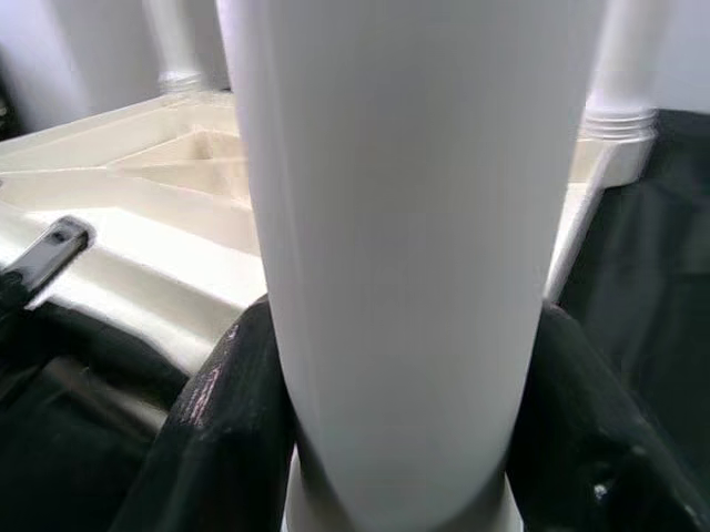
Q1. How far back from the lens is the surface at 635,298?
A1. 20.9 cm

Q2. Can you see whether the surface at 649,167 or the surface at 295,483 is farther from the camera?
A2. The surface at 649,167

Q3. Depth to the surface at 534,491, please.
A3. 6.1 cm

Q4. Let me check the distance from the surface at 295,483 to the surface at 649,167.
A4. 34.7 cm

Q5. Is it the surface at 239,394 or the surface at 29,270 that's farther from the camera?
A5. The surface at 29,270

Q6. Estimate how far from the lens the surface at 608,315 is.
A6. 20.0 cm

